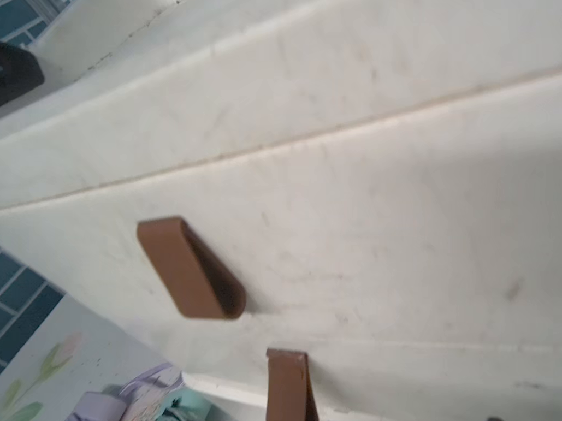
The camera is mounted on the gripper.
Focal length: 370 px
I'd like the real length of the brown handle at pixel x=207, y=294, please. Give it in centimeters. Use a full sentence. Lengthwise, the brown handle at pixel x=207, y=294 comes in at around 3.7 cm.
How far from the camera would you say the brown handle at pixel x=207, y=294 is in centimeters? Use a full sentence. Measured from the camera, the brown handle at pixel x=207, y=294 is 11.2 cm away.
